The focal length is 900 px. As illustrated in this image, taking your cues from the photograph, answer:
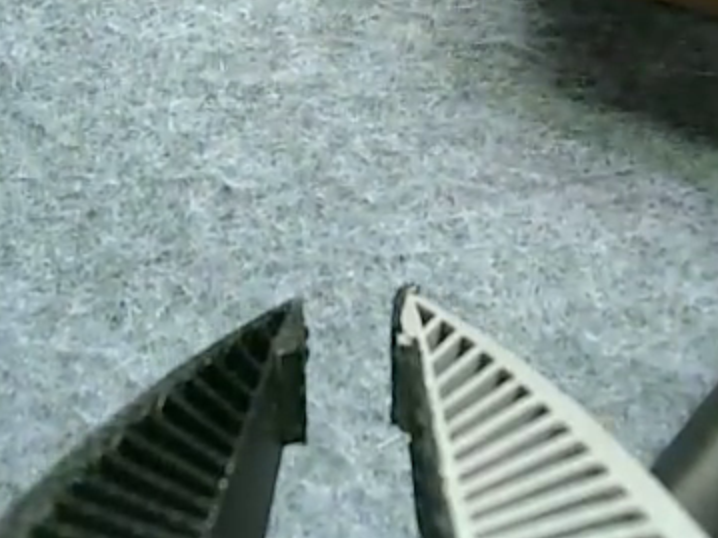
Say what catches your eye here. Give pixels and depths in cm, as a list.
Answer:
- table [19,11]: 19.8 cm

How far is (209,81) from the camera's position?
0.190 metres

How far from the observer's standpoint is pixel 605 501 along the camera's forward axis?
0.091 meters

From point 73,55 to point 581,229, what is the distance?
0.114m

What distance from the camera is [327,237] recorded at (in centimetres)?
17.8

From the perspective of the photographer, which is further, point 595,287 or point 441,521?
point 595,287

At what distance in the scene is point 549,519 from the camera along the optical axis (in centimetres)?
8.9

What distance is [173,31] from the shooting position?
194 millimetres

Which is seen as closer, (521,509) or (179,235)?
(521,509)

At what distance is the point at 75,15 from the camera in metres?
0.196

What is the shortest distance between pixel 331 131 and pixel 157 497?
10.5cm

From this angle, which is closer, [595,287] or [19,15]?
[595,287]

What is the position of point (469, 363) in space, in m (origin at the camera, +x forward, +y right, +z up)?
(0.114, 0.014, -0.012)

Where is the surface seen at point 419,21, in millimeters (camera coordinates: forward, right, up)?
(191, 13, 53)

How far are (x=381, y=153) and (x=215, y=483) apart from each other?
0.098 m

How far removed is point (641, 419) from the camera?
0.165 m

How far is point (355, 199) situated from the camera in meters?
0.180

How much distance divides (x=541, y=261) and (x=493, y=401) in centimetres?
7.2
